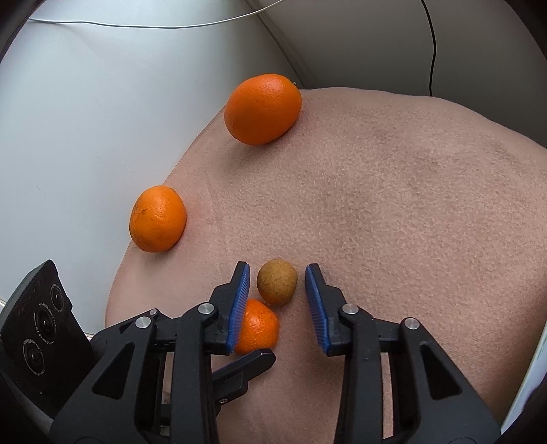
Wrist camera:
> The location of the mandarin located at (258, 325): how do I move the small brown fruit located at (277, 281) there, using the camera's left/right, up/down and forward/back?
1.0 cm to the left, 2.3 cm down and 1.1 cm back
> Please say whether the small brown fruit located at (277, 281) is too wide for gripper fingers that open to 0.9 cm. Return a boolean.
true
